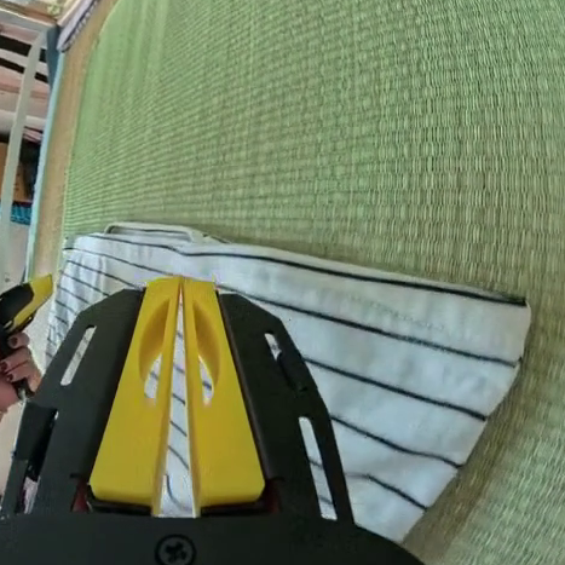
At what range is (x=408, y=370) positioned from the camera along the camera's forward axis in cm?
13.0

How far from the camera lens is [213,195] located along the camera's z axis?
0.227m

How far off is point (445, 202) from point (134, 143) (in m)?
0.307

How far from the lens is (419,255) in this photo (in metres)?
0.140

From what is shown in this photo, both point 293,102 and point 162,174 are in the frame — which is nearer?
point 293,102

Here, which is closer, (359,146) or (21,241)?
(359,146)

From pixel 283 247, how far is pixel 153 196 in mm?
161

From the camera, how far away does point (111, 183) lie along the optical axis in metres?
0.352

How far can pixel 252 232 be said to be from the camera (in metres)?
0.201

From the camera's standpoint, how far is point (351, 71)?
16.0 centimetres

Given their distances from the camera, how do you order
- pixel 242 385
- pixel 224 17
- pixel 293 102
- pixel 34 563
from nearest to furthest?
pixel 34 563 → pixel 242 385 → pixel 293 102 → pixel 224 17

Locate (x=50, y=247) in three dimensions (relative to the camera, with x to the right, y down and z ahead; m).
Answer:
(-0.437, -0.072, 0.539)

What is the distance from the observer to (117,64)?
37.1 cm

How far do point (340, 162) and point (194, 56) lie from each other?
0.186 m

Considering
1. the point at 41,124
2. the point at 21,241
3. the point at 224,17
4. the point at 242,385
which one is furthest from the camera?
the point at 21,241

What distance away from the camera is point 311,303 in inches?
6.37

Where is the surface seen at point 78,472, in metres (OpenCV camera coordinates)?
(-0.037, 0.038, 0.051)

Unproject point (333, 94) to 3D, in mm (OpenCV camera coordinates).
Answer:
(32, -97, 167)

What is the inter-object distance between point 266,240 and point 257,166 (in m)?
0.047

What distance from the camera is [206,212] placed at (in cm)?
23.1

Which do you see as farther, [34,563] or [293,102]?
[293,102]

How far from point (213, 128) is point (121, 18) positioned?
0.364 meters

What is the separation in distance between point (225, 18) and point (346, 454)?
0.301 metres
